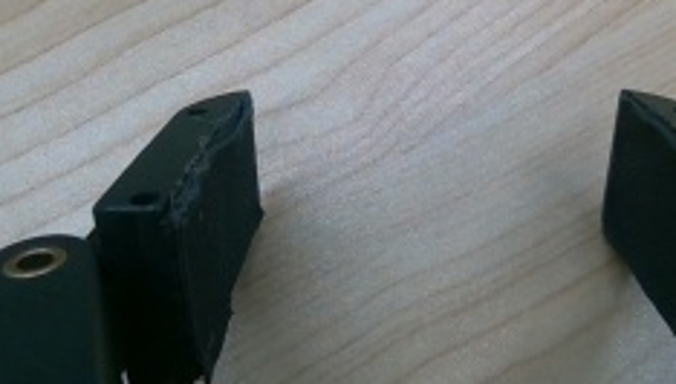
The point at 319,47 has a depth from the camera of twelve centimetres.
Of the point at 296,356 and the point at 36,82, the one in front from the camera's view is the point at 296,356.
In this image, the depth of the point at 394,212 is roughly eleven centimetres.
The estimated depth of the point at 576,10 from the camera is twelve centimetres.
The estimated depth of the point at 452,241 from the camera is ten centimetres.
